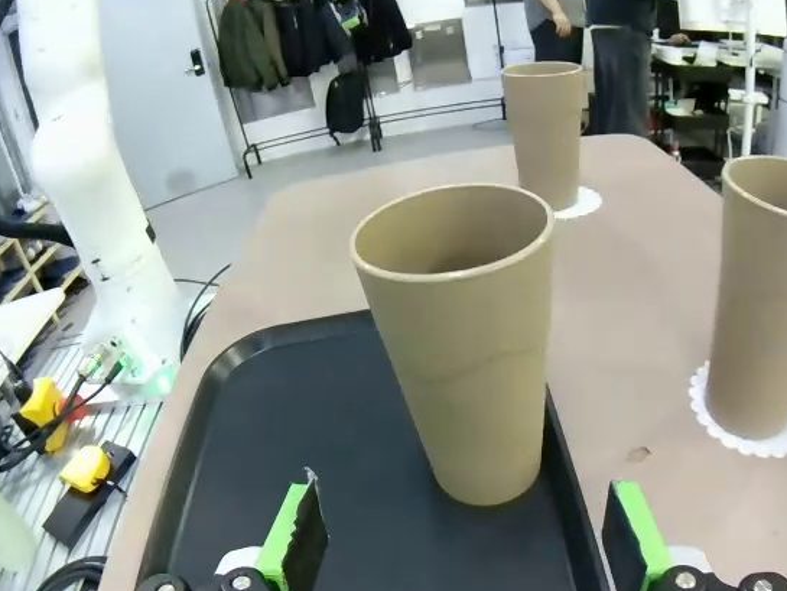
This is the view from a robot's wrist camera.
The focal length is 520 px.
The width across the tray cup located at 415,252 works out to 7.0 cm.
